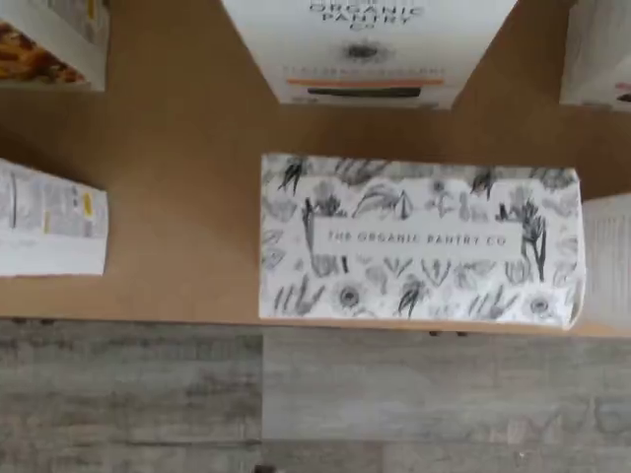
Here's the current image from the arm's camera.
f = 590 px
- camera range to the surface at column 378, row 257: 0.223 m
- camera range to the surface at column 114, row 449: 0.485 m
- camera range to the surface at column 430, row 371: 0.477 m
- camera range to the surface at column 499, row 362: 0.474 m
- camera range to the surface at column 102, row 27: 0.407 m
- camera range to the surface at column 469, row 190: 0.217 m
